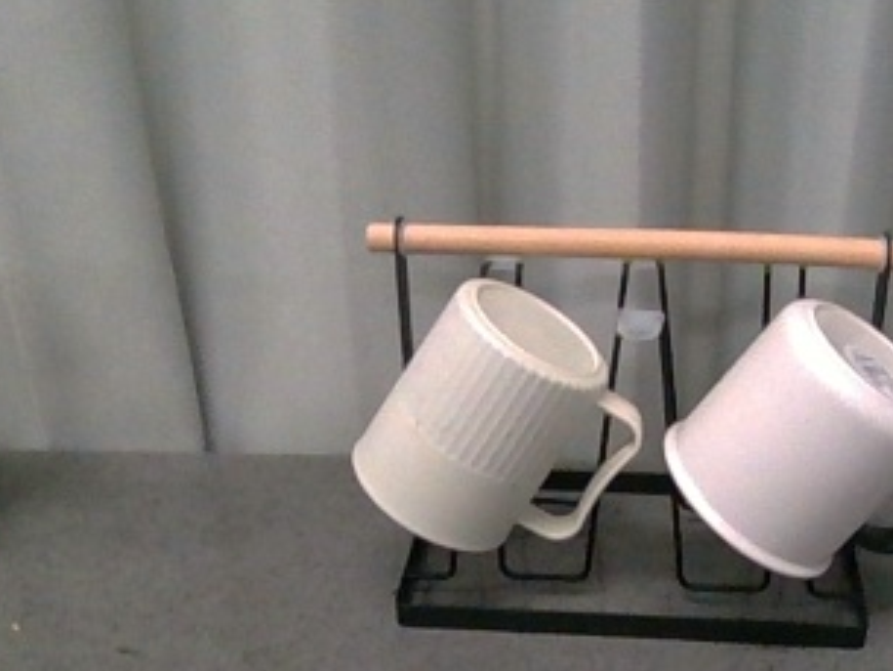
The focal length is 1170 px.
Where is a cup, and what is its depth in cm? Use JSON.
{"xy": [502, 382], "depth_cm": 47.7}
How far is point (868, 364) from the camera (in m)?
0.490
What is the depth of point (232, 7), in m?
0.582
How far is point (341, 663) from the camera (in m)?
0.541
